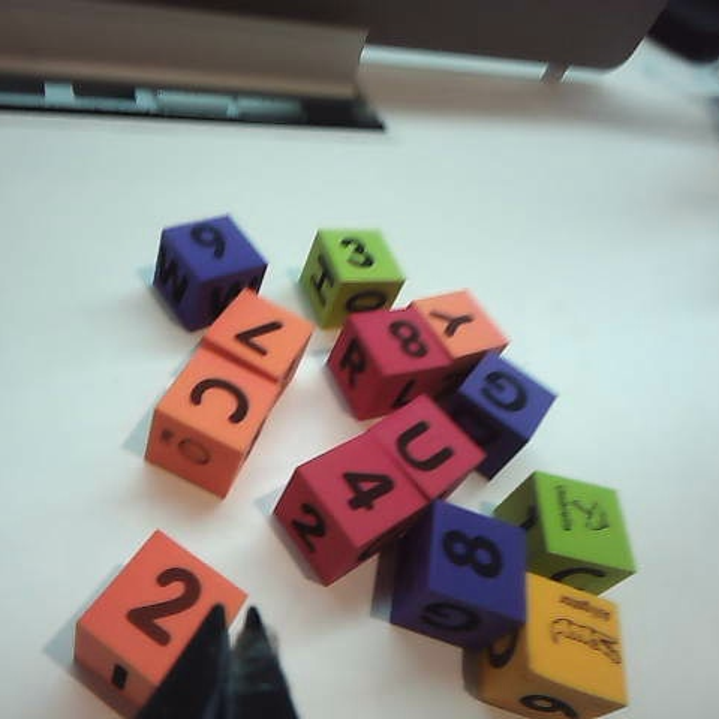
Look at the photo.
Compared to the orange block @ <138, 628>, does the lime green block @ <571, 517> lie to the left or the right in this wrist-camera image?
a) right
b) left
a) right
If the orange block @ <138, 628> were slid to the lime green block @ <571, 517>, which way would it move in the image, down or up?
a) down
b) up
b) up
